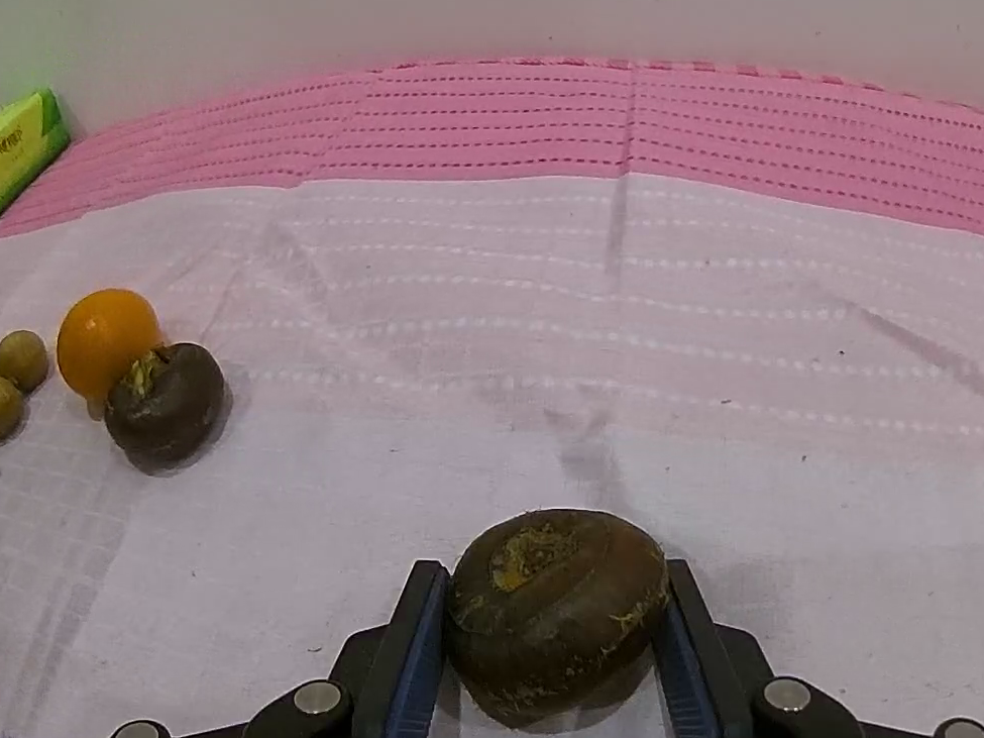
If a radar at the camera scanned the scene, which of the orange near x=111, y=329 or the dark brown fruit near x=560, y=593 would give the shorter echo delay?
The dark brown fruit.
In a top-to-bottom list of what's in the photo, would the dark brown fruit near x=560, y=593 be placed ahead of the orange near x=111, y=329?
No.
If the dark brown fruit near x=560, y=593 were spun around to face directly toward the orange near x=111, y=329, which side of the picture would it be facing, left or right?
Left.
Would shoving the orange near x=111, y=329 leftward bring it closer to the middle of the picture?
No.
